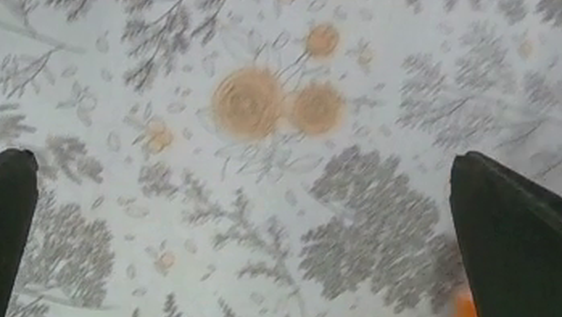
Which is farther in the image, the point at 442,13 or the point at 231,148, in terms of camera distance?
the point at 442,13

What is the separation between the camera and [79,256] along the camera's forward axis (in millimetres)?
355

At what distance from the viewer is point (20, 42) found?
32.2 cm

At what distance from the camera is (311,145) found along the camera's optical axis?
396mm

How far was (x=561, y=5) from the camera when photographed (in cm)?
44.8

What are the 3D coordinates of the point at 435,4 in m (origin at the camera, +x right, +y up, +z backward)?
(0.092, 0.093, -0.410)

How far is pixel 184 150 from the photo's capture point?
1.200 ft

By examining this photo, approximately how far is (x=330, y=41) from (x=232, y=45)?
0.058 metres

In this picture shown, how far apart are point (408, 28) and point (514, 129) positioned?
10.5 cm

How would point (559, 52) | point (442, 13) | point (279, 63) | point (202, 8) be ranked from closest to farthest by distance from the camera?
point (202, 8), point (279, 63), point (442, 13), point (559, 52)

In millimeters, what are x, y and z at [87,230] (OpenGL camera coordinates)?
(-98, -36, -354)

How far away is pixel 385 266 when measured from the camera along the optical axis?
43.2 centimetres

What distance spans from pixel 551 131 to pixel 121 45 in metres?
0.289

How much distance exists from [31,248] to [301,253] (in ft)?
0.489

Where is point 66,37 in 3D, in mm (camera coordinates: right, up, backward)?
(-105, 59, -330)

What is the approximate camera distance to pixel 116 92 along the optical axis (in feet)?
1.133

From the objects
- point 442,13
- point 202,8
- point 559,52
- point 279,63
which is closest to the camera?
point 202,8

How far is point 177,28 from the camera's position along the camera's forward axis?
1.152 feet

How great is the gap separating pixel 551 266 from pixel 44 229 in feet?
0.940

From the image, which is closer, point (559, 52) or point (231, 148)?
point (231, 148)

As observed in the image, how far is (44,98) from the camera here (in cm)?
33.2

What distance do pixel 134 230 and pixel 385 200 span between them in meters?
0.151

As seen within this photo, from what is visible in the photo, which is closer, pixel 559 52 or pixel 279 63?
pixel 279 63
